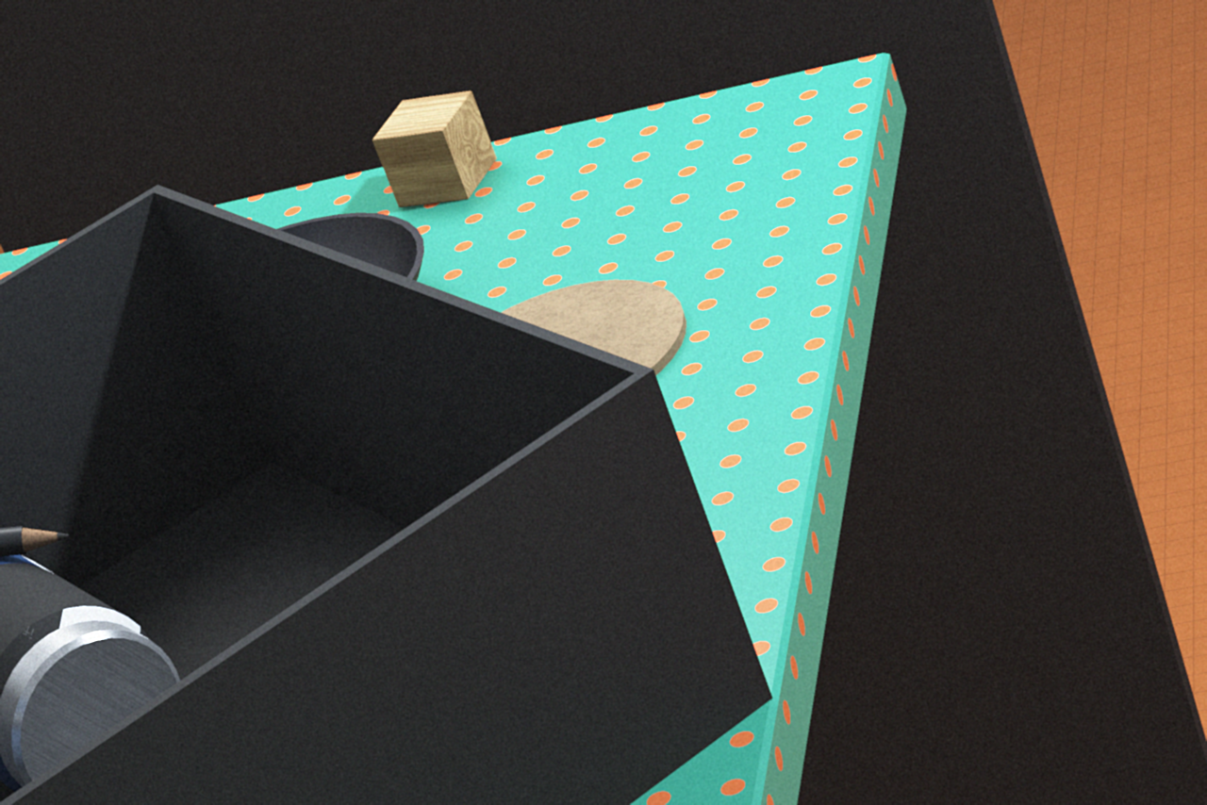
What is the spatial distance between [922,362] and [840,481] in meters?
0.557

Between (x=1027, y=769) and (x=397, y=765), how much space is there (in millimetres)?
941

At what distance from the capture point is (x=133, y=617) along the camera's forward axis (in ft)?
3.921

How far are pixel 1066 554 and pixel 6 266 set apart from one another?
23.05 inches

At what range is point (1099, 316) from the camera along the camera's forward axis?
9.920 ft

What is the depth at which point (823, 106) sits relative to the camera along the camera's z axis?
4.531 feet

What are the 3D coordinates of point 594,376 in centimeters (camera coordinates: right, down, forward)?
(-0.3, -0.8, 100.1)

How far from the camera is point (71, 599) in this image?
42.94 inches

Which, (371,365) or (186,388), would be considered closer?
(371,365)

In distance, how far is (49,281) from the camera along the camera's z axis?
1.192 m

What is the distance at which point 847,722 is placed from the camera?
6.062ft

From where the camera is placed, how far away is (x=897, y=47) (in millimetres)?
1630

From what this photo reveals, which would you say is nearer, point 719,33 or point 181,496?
point 181,496

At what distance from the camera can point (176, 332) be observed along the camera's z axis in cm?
122.6

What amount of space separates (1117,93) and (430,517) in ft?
8.292

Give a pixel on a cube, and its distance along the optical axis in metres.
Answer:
[435,149], 1.404 metres

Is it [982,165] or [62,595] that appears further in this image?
[982,165]

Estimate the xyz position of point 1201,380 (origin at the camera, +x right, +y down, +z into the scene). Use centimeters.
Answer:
(50.6, -1.9, 287.8)
